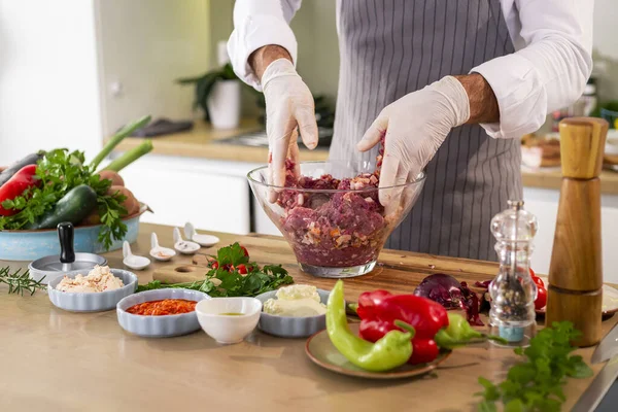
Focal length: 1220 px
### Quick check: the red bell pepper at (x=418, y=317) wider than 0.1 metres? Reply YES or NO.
NO

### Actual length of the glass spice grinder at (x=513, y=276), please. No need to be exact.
0.2 metres

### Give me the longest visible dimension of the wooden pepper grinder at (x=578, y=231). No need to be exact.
0.3 metres

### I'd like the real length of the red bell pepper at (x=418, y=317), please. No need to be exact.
0.2 metres

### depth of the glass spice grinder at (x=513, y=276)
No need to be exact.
1.6 metres

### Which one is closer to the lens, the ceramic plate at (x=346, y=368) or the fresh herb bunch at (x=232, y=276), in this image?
the ceramic plate

